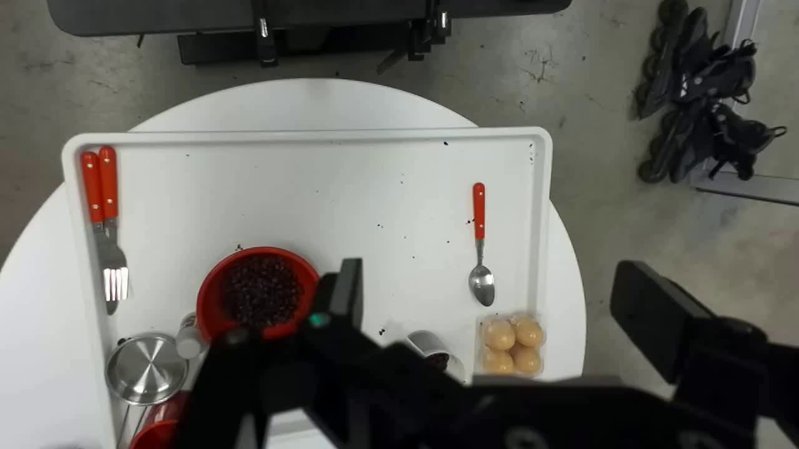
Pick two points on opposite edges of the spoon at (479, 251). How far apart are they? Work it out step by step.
Real size ≈ 19.3 cm
Opposite edges: (476, 183), (482, 304)
Size in pixels = √((482 − 476)² + (304 − 183)²) = 121 px
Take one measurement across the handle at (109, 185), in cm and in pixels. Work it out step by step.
Real size ≈ 9.0 cm
Opposite edges: (107, 145), (111, 218)
Size in pixels = √((111 − 107)² + (218 − 145)²) = 73 px
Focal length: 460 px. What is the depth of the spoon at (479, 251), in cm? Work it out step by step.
Depth = focal length × real size ÷ size in pixels = 460 × 19.3 ÷ 121 = 73.4 cm
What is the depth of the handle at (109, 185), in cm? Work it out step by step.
Depth = focal length × real size ÷ size in pixels = 460 × 9.0 ÷ 73 = 56.7 cm
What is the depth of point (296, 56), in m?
1.23
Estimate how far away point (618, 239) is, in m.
1.66
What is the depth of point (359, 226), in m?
0.66
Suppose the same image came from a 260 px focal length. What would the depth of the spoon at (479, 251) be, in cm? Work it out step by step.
Depth = focal length × real size ÷ size in pixels = 260 × 19.3 ÷ 121 = 41.5 cm
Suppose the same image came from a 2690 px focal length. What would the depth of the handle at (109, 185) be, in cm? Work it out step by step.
Depth = focal length × real size ÷ size in pixels = 2690 × 9.0 ÷ 73 = 331.6 cm
